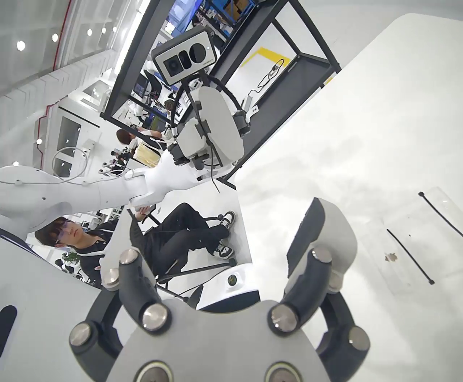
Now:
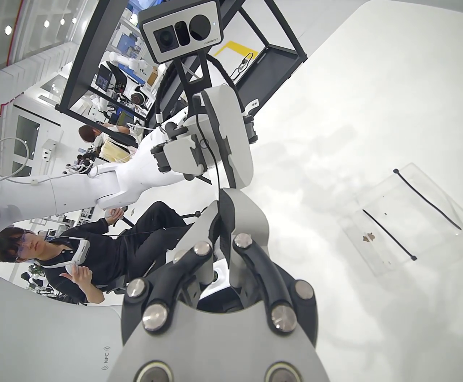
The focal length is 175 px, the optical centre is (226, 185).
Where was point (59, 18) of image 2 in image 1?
[101, 27]
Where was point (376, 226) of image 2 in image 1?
[398, 247]
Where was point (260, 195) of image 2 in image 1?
[284, 205]
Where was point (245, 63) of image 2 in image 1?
[275, 69]
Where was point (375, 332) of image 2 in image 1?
[388, 350]
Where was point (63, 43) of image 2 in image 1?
[104, 50]
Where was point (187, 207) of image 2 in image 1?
[210, 210]
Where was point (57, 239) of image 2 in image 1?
[93, 230]
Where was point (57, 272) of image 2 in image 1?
[90, 260]
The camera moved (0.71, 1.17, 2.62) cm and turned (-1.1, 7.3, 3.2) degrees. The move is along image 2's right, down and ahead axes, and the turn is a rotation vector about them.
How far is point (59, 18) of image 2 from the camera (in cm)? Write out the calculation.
Same point in image 1: (101, 27)
Lens distortion: too large to triangulate
Estimated depth ≈ 306.9 cm
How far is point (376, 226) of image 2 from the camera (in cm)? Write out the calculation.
Same point in image 1: (398, 247)
Lens distortion: too large to triangulate
Estimated depth ≈ 23.0 cm
